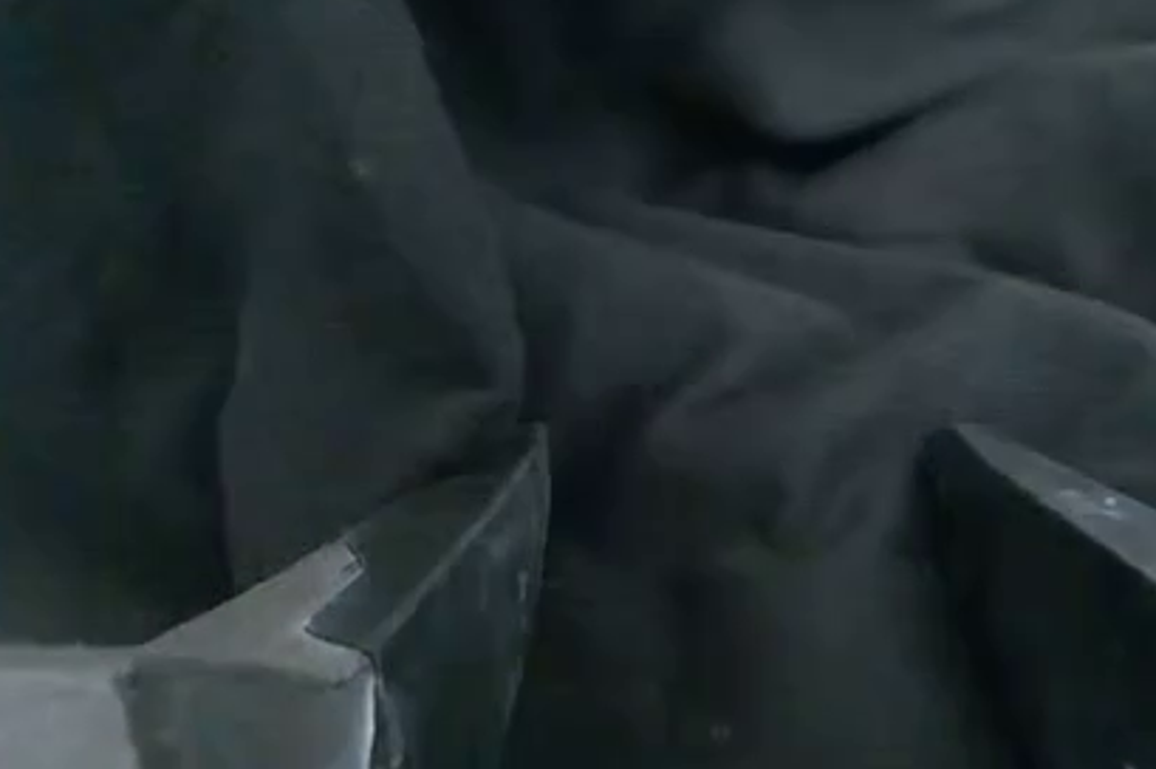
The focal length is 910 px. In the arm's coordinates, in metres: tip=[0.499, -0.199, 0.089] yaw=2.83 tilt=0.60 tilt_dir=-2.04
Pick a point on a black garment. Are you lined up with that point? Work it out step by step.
Black garment: pixel (671, 221)
Spot straight below the gripper: (740, 465)
Error right in the picture ≈ -0.007 m
Error up in the picture ≈ 0.032 m
Picture right, in the arm's axes = (cos(yaw), sin(yaw)) = (cos(2.83), sin(2.83)) = (-0.952, 0.307)
Picture up, in the arm's axes = (-sin(yaw), cos(yaw)) = (-0.307, -0.952)
Move = error right · picture right + error up · picture up = -0.007 · (-0.952, 0.307) + 0.032 · (-0.307, -0.952) = (-0.003, -0.033) m
New position = tip + move = (0.499, -0.199) + (-0.003, -0.033) = (0.496, -0.232) m
Length of the move = √((-0.003)² + (-0.033)²) = 0.033 m
Lined up (within 0.02 m)? 0.033 ≥ 0.02, so no
